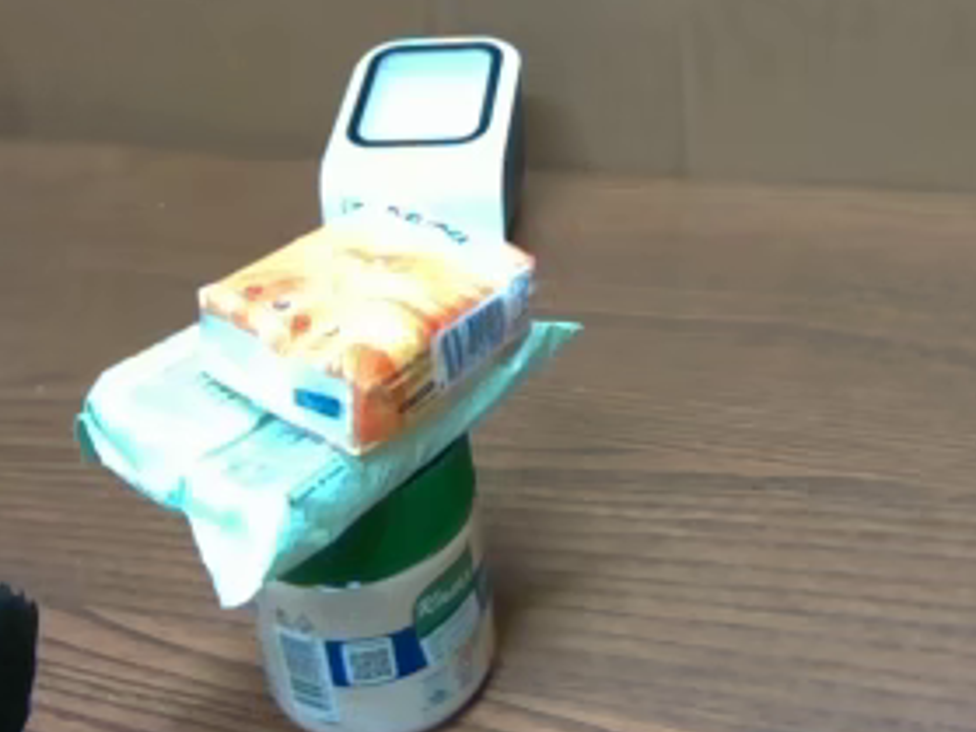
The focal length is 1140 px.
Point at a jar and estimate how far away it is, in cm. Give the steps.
Location: (379, 611)
Opposite edges: (284, 706), (480, 559)
Span in pixels = sqrt((480 - 284)^2 + (706 - 559)^2) = 245 px
Physical span ≈ 6.7 cm
Distance = focal length * physical span / span in pixels = 1140 * 6.7 / 245 = 31.2 cm
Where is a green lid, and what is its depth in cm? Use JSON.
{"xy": [418, 516], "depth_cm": 28.9}
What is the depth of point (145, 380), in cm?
27.6
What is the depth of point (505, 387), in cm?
30.8
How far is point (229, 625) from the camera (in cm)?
35.8
